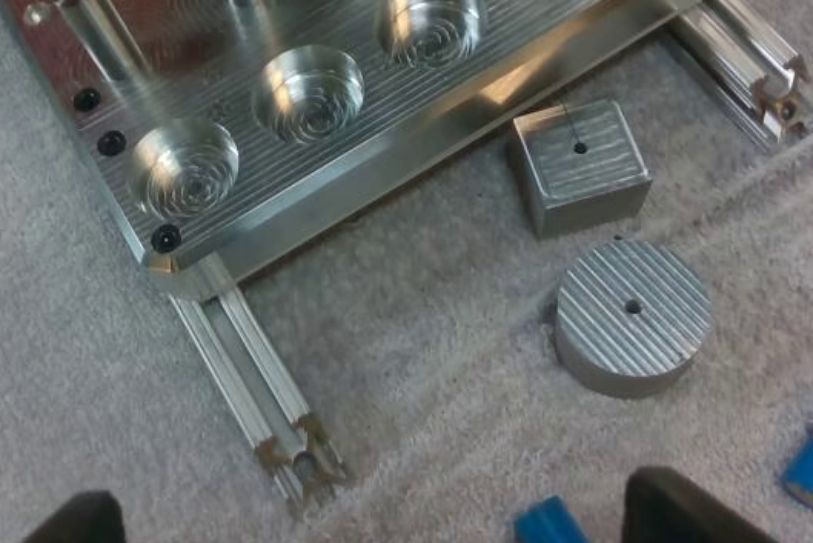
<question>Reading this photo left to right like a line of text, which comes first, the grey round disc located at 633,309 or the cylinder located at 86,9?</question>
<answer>the cylinder</answer>
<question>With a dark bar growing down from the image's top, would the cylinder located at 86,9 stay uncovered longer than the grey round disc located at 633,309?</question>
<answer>no</answer>
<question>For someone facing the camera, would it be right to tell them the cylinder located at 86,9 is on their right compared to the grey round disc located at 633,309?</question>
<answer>yes</answer>
